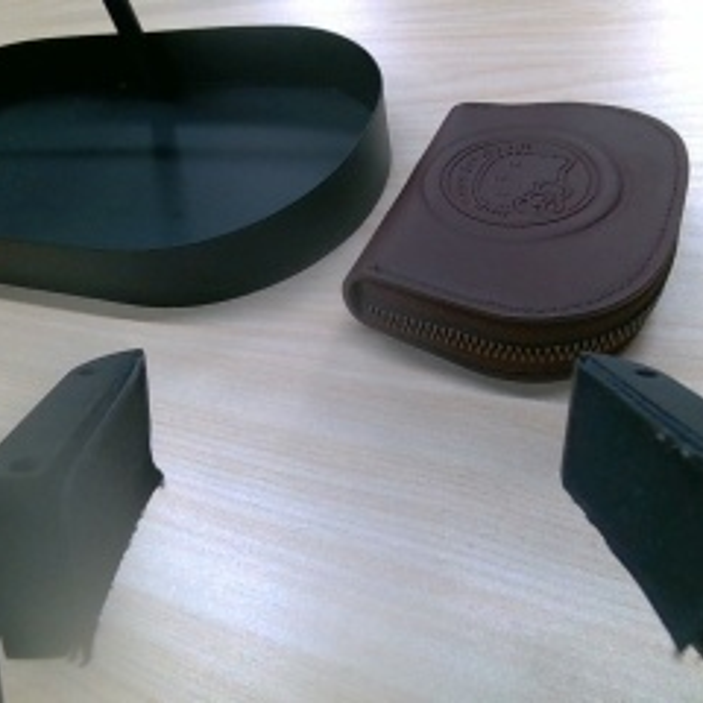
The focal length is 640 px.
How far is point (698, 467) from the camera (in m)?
0.07
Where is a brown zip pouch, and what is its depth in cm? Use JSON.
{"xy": [511, 270], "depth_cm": 17.7}
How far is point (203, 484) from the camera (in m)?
0.19
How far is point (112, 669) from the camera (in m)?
0.16
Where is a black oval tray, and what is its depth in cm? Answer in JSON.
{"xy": [144, 168], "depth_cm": 30.1}
